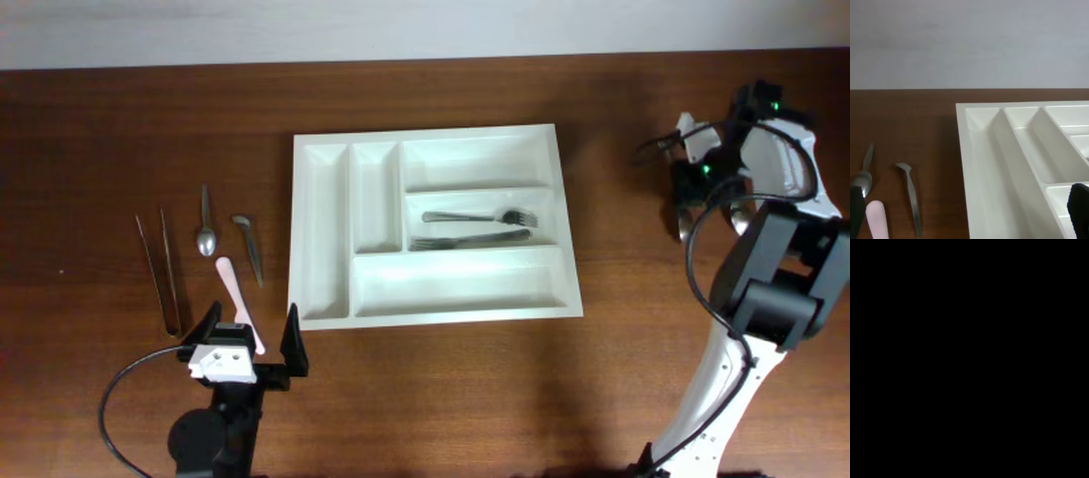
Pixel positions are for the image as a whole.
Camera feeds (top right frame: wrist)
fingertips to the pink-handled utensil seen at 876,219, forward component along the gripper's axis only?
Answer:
11.3 cm
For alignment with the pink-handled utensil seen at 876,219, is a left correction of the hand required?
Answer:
Yes
